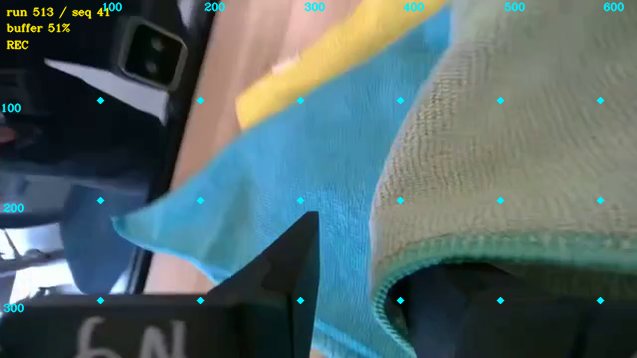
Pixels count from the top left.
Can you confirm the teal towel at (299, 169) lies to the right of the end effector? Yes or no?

No

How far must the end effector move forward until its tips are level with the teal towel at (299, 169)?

Only counting the approach direction, the teal towel at (299, 169) is forward of the fingertip plane by 7.2 cm.

